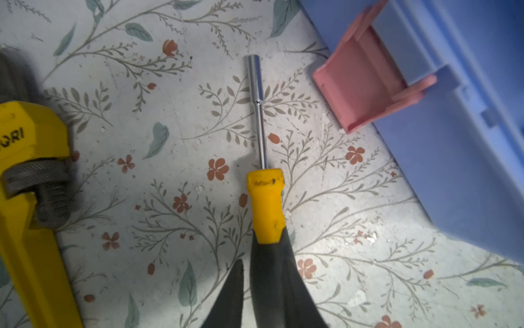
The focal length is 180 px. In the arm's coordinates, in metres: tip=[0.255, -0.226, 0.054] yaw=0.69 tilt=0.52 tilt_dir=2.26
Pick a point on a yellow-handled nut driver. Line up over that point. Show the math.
Yellow-handled nut driver: at (264, 204)
Where the gripper would land: (260, 256)
Offset right in the picture ≈ 0.003 m
Offset up in the picture ≈ 0.029 m
Picture right, in the arm's axes = (cos(yaw), sin(yaw)) = (cos(0.69), sin(0.69)) = (0.771, 0.637)
Picture up, in the arm's axes = (-sin(yaw), cos(yaw)) = (-0.637, 0.771)
Move = offset right * picture right + offset up * picture up = 0.003 * (0.771, 0.637) + 0.029 * (-0.637, 0.771) = (-0.016, 0.024) m
Goal = tip + move = (0.255, -0.226) + (-0.016, 0.024) = (0.239, -0.202) m
Distance to move = sqrt((-0.016)^2 + 0.024^2) = 0.029 m
Lined up already (within 0.02 m)? 0.029 >= 0.02, so no
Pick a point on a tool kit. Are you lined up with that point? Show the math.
Tool kit: at (453, 170)
Where the gripper would land: (260, 256)
Offset right in the picture ≈ 0.098 m
Offset up in the picture ≈ 0.047 m
Picture right, in the arm's axes = (cos(yaw), sin(yaw)) = (cos(0.69), sin(0.69)) = (0.771, 0.637)
Picture up, in the arm's axes = (-sin(yaw), cos(yaw)) = (-0.637, 0.771)
Move = offset right * picture right + offset up * picture up = 0.098 * (0.771, 0.637) + 0.047 * (-0.637, 0.771) = (0.046, 0.099) m
Goal = tip + move = (0.255, -0.226) + (0.046, 0.099) = (0.301, -0.127) m
Distance to move = sqrt(0.046^2 + 0.099^2) = 0.109 m
Lined up (within 0.02 m)? 0.109 >= 0.02, so no
